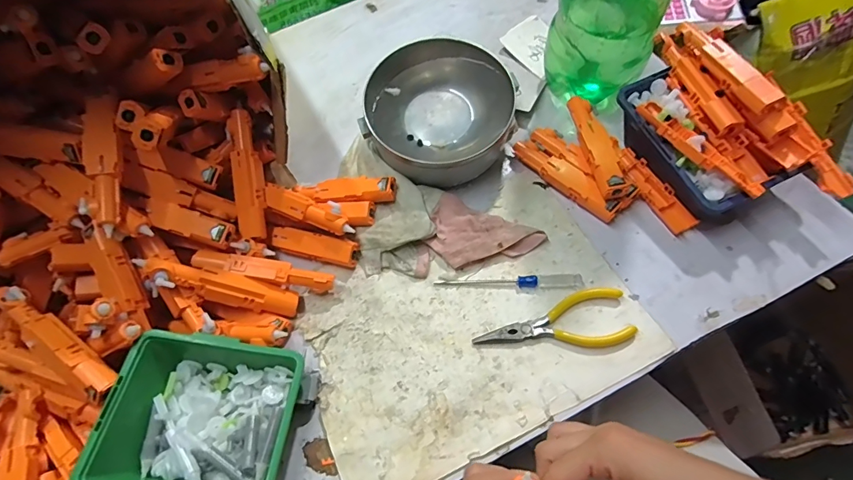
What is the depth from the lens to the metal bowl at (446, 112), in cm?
44.4
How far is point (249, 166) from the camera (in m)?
0.398
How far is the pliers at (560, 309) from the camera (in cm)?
36.2
